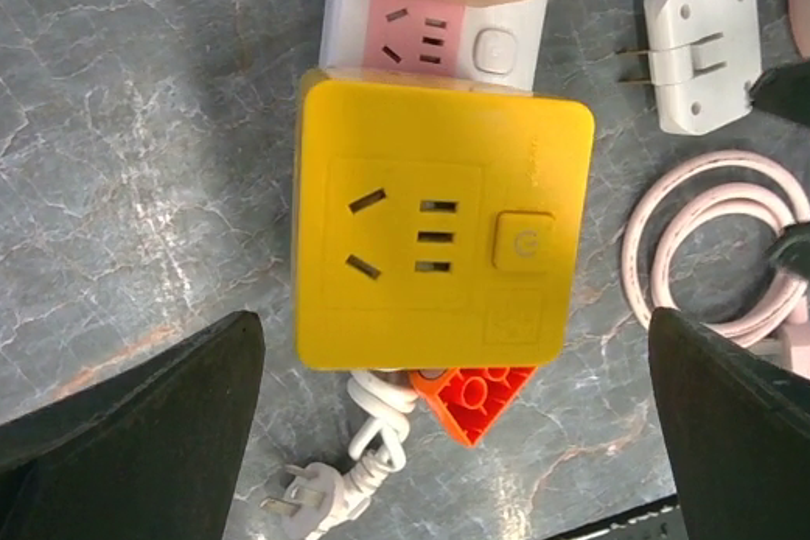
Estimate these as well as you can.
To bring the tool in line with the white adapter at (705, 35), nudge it right.
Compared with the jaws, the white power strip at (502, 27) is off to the right.
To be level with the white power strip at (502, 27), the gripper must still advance 13.6 centimeters.
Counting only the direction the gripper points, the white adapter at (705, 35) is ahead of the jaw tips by 16.1 centimeters.
